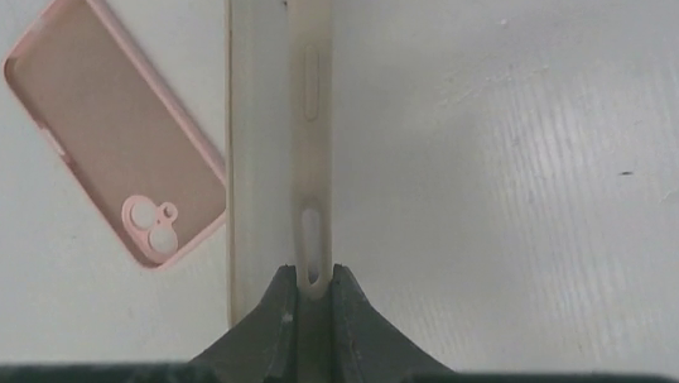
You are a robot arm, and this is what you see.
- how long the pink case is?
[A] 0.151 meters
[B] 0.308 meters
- A
